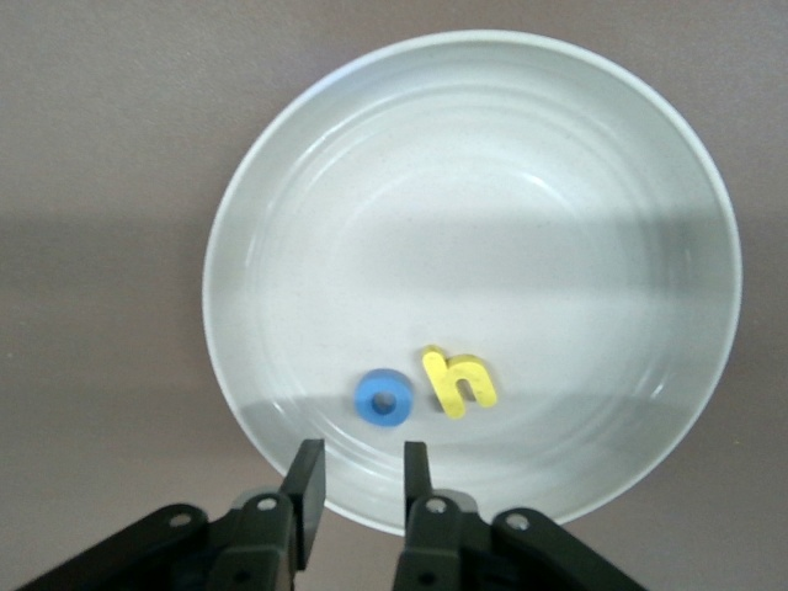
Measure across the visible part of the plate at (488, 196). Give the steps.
Real size ≈ 19.5 cm
Edges: (204, 297), (740, 261)
Size in the image = √((740 - 204)² + (297 - 261)²) = 537 px
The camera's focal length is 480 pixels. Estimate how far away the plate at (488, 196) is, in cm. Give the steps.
Distance from the camera = focal length × real size / size in the image = 480 × 19.5 / 537 = 17.4 cm
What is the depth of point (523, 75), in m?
0.163
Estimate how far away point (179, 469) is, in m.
0.228
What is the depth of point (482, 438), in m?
0.214
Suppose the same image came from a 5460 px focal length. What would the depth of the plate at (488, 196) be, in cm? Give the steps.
Distance from the camera = focal length × real size / size in the image = 5460 × 19.5 / 537 = 198.3 cm
